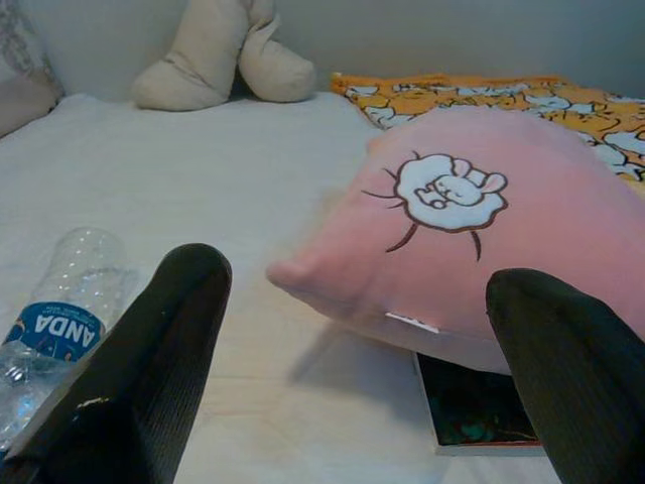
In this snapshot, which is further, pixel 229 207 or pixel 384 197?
pixel 229 207

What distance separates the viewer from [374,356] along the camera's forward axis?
32.7cm

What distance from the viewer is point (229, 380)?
31.0cm

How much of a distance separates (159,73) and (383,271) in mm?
1002

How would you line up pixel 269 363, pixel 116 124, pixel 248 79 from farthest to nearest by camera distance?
pixel 248 79
pixel 116 124
pixel 269 363

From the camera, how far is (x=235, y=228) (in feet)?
1.679

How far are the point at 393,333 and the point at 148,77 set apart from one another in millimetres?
1024

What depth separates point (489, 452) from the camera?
0.859ft

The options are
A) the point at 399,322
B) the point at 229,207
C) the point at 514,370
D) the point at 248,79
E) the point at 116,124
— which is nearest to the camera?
the point at 514,370

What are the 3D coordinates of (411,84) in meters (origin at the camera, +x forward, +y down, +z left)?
(1.217, -0.478, -0.257)

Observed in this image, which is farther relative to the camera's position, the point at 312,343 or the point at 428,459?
the point at 312,343

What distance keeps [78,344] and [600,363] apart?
1.059ft

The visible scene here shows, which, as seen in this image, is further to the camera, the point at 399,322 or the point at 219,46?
the point at 219,46

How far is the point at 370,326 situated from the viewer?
0.250m

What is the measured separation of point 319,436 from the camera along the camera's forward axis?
0.272 m

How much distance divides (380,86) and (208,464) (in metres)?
1.136

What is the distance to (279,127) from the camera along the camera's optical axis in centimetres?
88.4

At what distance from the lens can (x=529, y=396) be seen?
0.282 ft

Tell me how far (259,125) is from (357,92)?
1.191 ft

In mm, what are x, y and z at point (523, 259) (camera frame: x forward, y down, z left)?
(226, 8, -109)

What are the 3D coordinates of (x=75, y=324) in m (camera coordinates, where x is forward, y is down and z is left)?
(0.302, 0.057, 0.183)

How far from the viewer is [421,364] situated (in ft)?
1.031

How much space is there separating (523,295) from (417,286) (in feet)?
0.456
